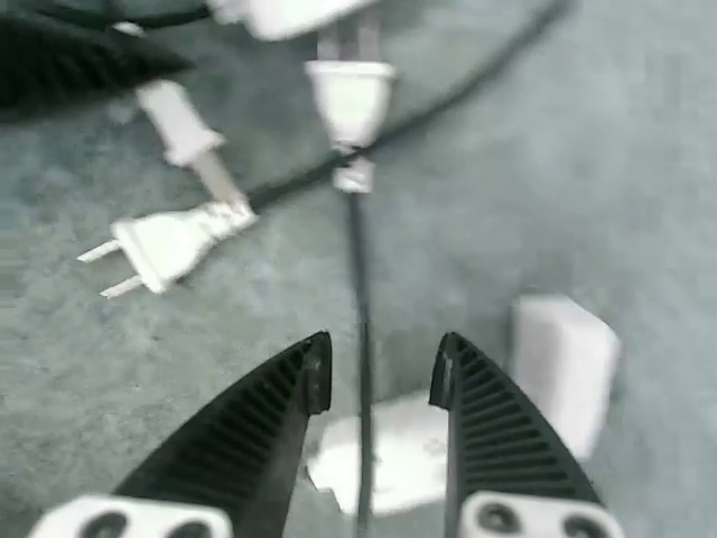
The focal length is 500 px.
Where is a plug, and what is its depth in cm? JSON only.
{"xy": [163, 246], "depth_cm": 15.3}
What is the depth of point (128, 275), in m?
0.164
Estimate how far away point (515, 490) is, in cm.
8.0
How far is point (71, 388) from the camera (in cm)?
17.0
